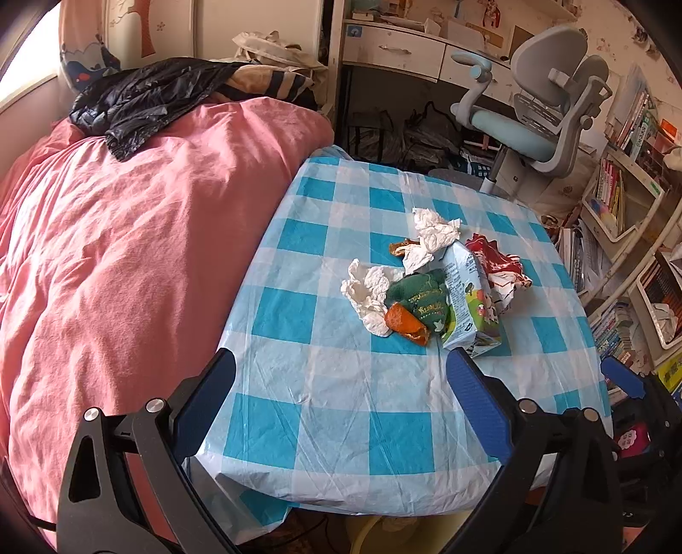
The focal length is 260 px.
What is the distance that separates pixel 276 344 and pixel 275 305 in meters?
0.042

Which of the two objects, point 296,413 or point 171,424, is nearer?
point 171,424

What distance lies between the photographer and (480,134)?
1298mm

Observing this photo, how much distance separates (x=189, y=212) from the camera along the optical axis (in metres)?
0.258

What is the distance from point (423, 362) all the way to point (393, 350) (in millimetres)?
31

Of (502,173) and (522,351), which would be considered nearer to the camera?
(522,351)

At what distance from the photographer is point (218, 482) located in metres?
0.144

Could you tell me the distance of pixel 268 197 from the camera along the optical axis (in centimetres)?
35.8

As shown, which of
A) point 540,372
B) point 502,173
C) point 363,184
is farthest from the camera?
point 502,173

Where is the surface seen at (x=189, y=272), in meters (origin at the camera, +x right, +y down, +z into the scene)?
(-0.148, -0.004, 0.229)

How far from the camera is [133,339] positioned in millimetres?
168

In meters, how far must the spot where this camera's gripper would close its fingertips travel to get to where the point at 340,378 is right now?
0.097

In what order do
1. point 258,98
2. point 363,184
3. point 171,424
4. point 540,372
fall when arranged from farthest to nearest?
point 258,98 → point 363,184 → point 540,372 → point 171,424

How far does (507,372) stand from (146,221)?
1.414 ft

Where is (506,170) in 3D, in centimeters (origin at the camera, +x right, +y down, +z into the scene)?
(82.1, -52.5, 102.4)

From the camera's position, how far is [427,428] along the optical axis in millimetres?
187

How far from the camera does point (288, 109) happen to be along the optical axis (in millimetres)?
508

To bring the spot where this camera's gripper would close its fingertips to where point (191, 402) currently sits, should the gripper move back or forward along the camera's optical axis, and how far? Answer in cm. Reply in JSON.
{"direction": "back", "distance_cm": 6.1}

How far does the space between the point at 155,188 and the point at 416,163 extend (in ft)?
4.436

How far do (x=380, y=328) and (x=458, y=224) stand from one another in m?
0.220

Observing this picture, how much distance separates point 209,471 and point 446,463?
7.52 inches

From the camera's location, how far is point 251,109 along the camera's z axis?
18.01 inches

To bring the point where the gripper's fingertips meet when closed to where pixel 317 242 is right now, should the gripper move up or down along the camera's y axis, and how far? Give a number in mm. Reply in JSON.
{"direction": "up", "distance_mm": 77}

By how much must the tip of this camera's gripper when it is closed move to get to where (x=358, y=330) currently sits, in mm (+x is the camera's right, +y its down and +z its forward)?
(18, 16, 116)

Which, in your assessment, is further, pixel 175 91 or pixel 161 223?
pixel 175 91

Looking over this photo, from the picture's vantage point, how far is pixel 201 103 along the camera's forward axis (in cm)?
43.6

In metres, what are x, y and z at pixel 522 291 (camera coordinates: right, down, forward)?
(0.257, 0.020, 0.303)
